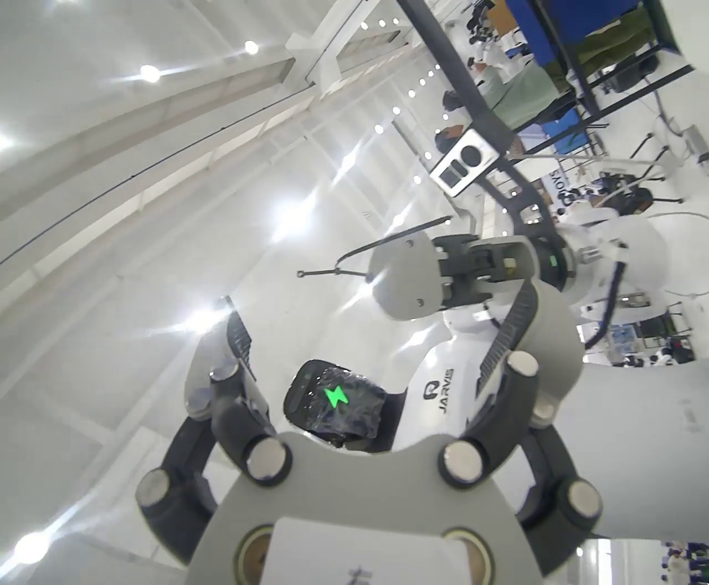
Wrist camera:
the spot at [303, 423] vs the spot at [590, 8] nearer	The spot at [303, 423].
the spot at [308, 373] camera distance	576 millimeters.
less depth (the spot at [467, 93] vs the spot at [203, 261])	The spot at [467, 93].
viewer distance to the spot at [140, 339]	3671 millimeters.
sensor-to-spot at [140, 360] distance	3663 millimeters.
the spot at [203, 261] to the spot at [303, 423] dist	4418 millimeters.
